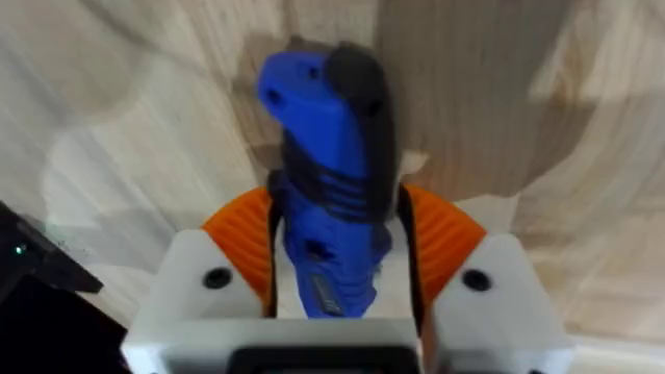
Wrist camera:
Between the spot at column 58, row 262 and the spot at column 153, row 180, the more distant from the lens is the spot at column 58, row 262.
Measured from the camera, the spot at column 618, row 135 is 6 inches away.
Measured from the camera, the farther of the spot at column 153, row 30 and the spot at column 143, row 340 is the spot at column 153, row 30.
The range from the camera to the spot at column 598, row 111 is 6 inches.
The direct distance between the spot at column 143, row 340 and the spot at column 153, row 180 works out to 6 inches.
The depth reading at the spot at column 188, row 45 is 6 inches.
